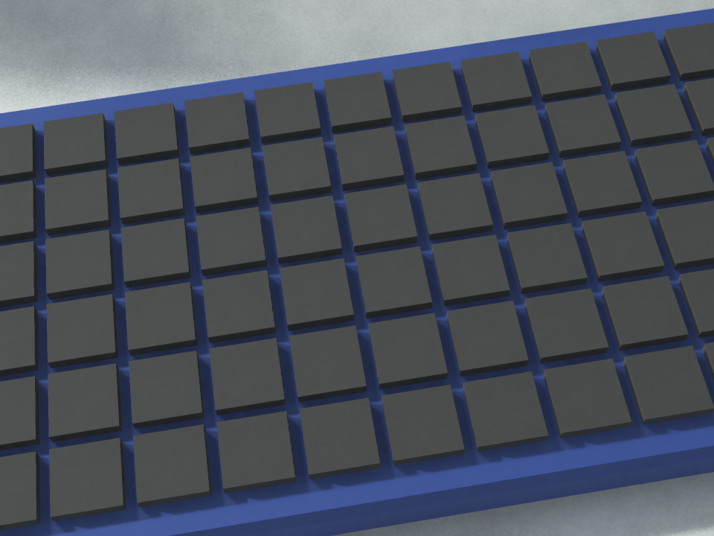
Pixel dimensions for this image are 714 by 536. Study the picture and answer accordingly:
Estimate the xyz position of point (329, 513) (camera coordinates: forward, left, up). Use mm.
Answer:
(250, 6, -54)

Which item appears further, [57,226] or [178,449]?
[57,226]

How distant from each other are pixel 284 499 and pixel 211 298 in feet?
0.174

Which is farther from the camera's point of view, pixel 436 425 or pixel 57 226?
pixel 57 226

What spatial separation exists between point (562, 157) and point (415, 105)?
41 mm

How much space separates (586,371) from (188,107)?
12.7cm

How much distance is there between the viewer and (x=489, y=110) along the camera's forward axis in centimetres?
30.5

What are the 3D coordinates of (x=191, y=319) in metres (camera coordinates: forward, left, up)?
(0.272, 0.040, -0.012)

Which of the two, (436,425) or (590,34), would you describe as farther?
(590,34)

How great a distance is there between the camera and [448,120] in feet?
0.985

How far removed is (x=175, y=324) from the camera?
0.892ft

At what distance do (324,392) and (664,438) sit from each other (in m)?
0.077

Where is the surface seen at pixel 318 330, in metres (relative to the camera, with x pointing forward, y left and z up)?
(0.273, 0.009, -0.015)

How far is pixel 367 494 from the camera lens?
9.89 inches

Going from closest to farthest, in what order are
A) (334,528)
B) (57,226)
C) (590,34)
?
1. (334,528)
2. (57,226)
3. (590,34)

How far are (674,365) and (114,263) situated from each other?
137 mm

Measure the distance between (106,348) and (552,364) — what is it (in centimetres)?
10.5

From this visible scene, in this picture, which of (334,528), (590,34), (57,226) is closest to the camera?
(334,528)

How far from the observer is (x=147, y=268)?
0.920 feet

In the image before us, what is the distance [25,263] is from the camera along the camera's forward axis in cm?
28.3

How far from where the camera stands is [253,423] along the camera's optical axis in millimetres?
258

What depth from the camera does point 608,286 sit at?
273mm

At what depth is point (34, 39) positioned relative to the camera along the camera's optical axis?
1.129 ft
